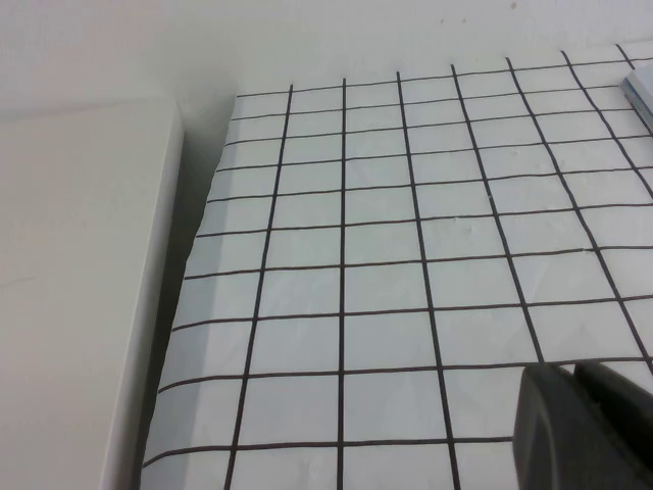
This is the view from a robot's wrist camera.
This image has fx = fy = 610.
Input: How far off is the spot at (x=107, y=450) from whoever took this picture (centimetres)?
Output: The camera is 29.8 cm from the spot at (x=107, y=450).
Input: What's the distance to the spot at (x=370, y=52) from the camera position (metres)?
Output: Looks like 0.557 m.
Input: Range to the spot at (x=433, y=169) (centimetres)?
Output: That's 44.1 cm.
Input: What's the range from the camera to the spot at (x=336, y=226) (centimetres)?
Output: 40.6 cm from the camera.
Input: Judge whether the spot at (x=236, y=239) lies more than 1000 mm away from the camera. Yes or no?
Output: No
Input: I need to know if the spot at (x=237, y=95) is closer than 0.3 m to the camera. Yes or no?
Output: No
